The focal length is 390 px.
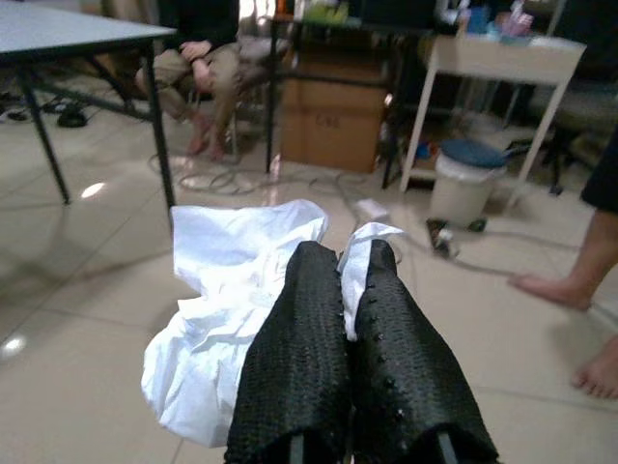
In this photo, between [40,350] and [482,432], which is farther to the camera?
[40,350]

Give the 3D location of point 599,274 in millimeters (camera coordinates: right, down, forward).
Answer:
(855, 136, 1145)

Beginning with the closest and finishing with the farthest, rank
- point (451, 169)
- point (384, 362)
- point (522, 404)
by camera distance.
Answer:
1. point (384, 362)
2. point (522, 404)
3. point (451, 169)

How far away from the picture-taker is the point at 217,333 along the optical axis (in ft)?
0.326

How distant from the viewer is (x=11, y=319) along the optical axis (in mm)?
1036

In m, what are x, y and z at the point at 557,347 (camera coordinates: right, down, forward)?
(0.705, 0.339, 1.101)

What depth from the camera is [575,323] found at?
118.4 cm

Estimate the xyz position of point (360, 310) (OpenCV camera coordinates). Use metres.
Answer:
(0.009, 0.014, 0.065)

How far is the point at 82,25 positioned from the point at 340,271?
1.239 m

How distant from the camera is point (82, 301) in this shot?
43.46 inches

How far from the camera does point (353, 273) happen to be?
7.4cm

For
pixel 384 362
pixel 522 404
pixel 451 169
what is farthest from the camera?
pixel 451 169

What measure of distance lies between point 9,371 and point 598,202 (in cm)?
154.4

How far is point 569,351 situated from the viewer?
3.582ft

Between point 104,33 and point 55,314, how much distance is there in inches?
29.53

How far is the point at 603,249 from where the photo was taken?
43.48 inches

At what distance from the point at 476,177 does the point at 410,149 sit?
352 millimetres

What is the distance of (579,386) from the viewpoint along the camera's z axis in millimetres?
1002

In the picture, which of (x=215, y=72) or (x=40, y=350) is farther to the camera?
(x=215, y=72)

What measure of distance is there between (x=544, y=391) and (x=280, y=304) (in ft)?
3.843

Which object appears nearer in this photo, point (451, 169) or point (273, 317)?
point (273, 317)

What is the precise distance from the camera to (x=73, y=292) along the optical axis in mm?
1129

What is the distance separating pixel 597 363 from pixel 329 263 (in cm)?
123.3
